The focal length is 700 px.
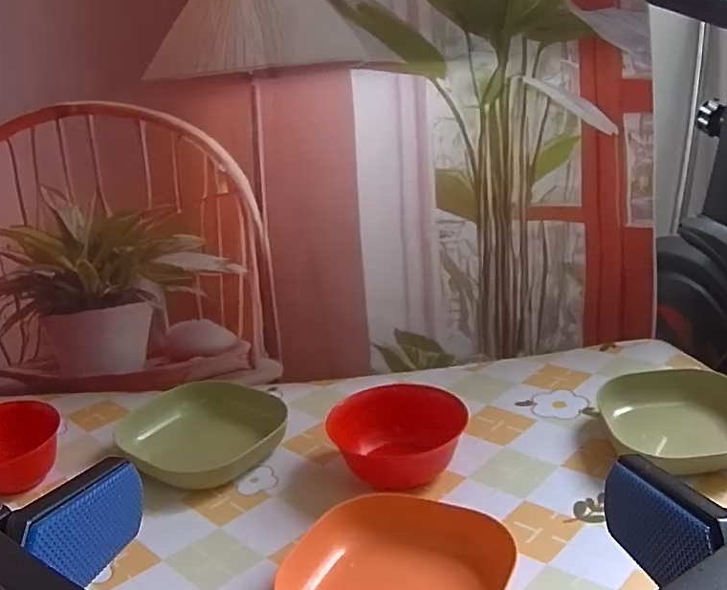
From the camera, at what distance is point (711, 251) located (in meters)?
0.923

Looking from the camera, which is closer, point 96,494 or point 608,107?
point 96,494

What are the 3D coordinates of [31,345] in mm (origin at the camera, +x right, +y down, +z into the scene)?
(-416, 64, 831)

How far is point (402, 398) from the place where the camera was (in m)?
0.638

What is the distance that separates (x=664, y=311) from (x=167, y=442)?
76.8cm

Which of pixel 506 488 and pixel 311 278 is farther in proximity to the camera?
pixel 311 278

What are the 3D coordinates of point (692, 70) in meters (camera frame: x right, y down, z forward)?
(0.611, -0.418, 1.191)

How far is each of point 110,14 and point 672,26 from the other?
98.7cm

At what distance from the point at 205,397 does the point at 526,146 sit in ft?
1.570

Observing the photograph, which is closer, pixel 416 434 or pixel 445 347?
pixel 416 434

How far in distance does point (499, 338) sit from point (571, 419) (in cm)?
28.3

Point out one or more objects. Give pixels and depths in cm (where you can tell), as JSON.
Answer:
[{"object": "green square plate", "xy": [202, 430], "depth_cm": 67.9}, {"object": "small red round bowl", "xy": [4, 446]}, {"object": "orange square plastic plate", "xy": [397, 572], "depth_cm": 47.8}]

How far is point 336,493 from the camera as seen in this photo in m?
0.579

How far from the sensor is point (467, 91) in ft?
2.681

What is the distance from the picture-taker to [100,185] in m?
0.764

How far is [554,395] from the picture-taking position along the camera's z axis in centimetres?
69.6

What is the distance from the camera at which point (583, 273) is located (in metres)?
0.907

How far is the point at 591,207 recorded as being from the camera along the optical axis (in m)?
0.883
